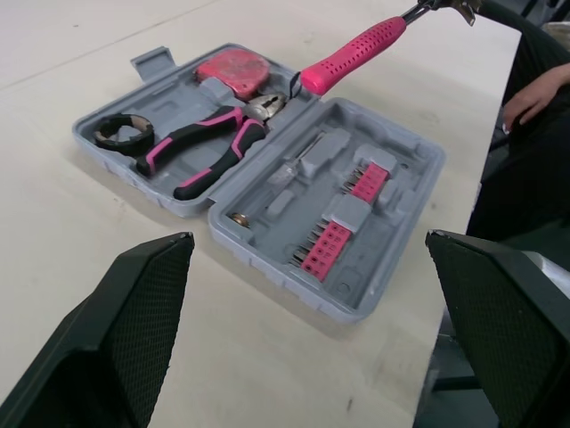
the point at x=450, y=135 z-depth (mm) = 367
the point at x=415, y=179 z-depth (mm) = 297
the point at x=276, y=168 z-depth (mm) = 272
